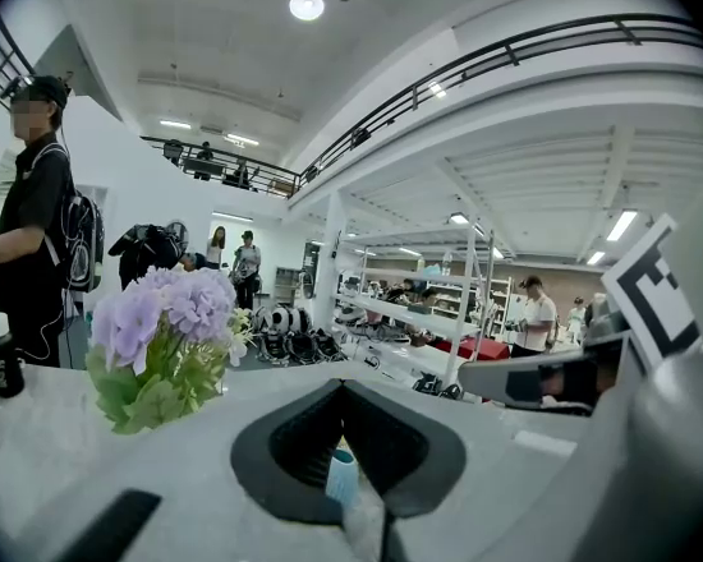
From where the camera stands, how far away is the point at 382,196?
138.11 inches

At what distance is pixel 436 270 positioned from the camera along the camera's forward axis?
5.475 ft

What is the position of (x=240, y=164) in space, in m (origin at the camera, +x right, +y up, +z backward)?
(-2.761, 2.987, -4.036)

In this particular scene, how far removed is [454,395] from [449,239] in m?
1.472

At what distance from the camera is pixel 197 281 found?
0.339 feet

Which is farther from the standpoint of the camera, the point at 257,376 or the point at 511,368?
the point at 257,376

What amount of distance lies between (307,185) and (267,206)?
1.246 m

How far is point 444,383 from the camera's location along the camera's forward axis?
1324 millimetres

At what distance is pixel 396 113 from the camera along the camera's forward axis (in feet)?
7.495

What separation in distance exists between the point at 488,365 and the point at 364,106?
508.8 cm

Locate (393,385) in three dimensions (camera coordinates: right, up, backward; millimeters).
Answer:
(132, -326, -555)

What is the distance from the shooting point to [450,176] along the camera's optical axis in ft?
7.121

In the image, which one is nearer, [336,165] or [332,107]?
[336,165]

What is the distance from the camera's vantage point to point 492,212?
10.478 ft

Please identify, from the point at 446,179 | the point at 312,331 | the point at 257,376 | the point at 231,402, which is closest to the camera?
the point at 231,402

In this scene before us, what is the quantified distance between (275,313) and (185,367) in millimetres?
2939

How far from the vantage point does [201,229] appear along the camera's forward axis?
2647 millimetres

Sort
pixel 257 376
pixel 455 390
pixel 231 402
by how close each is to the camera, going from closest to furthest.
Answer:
1. pixel 231 402
2. pixel 257 376
3. pixel 455 390

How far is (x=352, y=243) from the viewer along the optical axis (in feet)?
9.841

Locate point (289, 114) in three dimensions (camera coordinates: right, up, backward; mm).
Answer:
(-1625, 4547, -4144)

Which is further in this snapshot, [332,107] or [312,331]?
[332,107]

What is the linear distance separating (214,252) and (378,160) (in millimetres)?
3100

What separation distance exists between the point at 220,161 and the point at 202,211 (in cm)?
225.8
